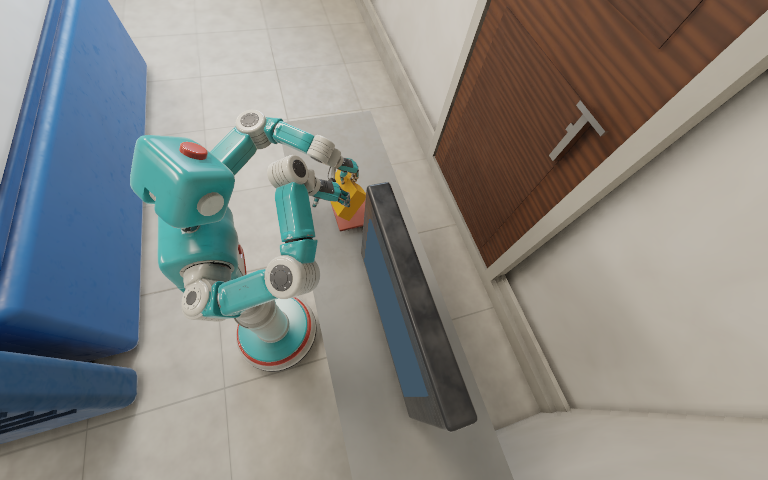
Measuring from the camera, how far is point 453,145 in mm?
1961

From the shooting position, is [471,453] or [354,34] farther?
[354,34]

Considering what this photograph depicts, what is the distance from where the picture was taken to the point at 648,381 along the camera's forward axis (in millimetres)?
1122

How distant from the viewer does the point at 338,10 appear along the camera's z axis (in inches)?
124.58

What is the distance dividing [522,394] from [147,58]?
3.70m

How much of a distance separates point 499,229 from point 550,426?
37.16 inches

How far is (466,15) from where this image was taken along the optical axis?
1665 millimetres

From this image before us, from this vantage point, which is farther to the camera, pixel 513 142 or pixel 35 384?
pixel 513 142

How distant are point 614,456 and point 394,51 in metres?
2.91

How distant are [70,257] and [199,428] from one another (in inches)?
37.18

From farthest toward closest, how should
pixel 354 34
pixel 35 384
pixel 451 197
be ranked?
pixel 354 34 → pixel 451 197 → pixel 35 384

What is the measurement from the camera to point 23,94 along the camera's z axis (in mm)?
1248

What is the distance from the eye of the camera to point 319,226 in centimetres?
108.6

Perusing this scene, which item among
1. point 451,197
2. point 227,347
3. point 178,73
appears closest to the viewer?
point 227,347

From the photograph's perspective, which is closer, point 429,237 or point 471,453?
point 471,453

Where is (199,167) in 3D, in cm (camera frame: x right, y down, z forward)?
(-32.0, -12.6, 53.8)

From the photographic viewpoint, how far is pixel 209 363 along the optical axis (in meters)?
1.61

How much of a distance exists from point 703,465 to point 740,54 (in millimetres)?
919

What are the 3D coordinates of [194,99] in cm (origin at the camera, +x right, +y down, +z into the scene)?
(-147.8, -109.6, 241.9)

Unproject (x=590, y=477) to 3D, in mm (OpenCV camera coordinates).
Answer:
(549, 631, 824)

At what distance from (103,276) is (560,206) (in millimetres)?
2034

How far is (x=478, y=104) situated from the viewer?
63.70 inches

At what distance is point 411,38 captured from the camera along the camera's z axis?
2.36 meters
